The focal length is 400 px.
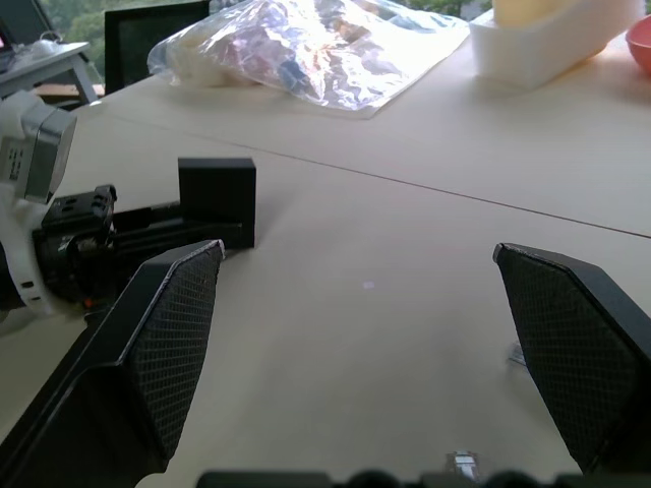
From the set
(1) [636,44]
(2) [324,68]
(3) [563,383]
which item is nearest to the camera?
(3) [563,383]

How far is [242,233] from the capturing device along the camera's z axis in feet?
0.806

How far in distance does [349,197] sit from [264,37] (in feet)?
1.057

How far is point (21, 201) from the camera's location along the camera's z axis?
0.183 meters

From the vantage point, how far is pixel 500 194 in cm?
24.0

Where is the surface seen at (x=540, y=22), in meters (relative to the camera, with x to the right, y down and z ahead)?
(0.185, -0.186, 0.334)

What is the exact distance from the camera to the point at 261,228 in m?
0.254

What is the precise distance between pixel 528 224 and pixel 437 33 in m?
0.351

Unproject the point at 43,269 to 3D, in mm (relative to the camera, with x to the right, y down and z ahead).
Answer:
(-135, 13, 194)

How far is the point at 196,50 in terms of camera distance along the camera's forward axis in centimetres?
50.4

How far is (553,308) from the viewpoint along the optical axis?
3.04 inches

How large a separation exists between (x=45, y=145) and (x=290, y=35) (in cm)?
38.1

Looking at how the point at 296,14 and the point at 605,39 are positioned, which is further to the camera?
the point at 296,14

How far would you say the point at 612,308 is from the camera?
0.065 m

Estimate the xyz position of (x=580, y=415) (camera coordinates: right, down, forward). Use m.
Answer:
(0.045, 0.030, 0.068)

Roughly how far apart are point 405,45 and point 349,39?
65mm

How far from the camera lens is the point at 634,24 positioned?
339 millimetres

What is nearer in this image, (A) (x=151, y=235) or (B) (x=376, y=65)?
(A) (x=151, y=235)

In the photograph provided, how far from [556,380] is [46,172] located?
211 mm

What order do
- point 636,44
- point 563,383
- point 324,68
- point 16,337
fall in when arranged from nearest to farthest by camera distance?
point 563,383
point 16,337
point 636,44
point 324,68

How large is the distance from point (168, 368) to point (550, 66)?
0.405m

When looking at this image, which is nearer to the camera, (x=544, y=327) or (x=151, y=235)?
(x=544, y=327)

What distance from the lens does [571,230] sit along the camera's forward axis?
0.205 m
